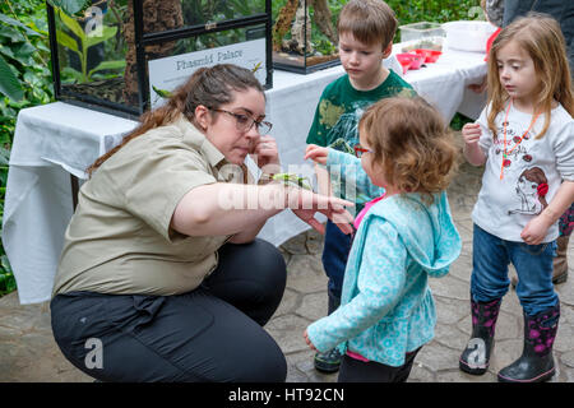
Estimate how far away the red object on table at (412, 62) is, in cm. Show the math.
Opposite edges: (396, 58), (424, 58)
True size ≈ 16.6 cm
Size in pixels = 424 - 396 = 28 px
Focal length ≈ 660 px
Depth = focal length · true size / size in pixels = 660 · 16.6 / 28 = 391.3 cm
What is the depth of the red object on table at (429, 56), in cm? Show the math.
Opposite edges: (414, 50), (441, 53)
True size ≈ 17.1 cm
Size in pixels = √((441 - 414)² + (53 - 50)²) = 27 px
Depth = focal length · true size / size in pixels = 660 · 17.1 / 27 = 418.0 cm
